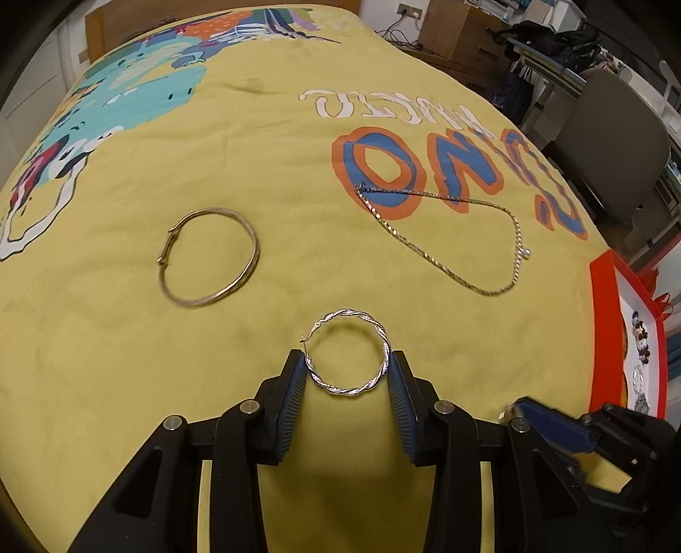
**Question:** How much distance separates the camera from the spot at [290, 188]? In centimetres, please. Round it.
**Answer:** Maybe 17 cm.

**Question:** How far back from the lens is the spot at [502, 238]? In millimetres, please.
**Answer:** The depth is 189 mm.

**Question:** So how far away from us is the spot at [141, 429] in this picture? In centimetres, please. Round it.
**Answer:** That's 9 cm.

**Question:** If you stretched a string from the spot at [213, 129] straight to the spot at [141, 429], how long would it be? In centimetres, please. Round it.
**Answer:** Just about 26 cm.

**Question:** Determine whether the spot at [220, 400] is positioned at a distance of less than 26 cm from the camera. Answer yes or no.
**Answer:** Yes

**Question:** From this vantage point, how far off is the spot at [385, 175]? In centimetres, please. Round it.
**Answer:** Its depth is about 19 cm.

